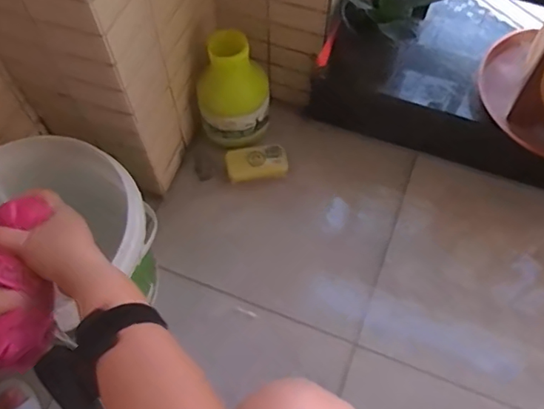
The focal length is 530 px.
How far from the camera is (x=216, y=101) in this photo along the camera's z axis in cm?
90.5

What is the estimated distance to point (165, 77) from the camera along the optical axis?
81.4 cm

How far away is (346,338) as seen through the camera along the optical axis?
854mm

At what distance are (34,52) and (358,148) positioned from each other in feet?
1.92

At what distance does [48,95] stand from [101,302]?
0.51m

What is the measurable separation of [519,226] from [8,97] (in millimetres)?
875

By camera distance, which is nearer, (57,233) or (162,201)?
(57,233)

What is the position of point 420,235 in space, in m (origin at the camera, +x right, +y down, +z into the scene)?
(0.255, 0.054, 0.935)

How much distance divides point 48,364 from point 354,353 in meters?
0.53

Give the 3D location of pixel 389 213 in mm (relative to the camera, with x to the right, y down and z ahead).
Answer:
(208, 15, 956)

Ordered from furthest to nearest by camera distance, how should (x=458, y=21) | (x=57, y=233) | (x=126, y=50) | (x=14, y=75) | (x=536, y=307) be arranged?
(x=458, y=21)
(x=536, y=307)
(x=14, y=75)
(x=126, y=50)
(x=57, y=233)

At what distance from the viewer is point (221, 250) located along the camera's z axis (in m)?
0.93

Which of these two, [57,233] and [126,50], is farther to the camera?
[126,50]

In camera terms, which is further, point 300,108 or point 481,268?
point 300,108

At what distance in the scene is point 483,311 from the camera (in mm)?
876

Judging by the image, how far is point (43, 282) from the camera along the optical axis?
18.20 inches

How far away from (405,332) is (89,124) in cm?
59.7

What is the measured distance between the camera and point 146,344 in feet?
1.28

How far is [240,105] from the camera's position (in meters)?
0.90

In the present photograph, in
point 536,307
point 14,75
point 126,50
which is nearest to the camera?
point 126,50

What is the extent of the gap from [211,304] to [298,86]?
42.4 cm

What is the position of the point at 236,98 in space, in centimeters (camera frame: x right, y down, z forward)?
(-6.0, -17.8, 88.5)

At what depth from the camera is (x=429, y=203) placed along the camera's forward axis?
3.193ft
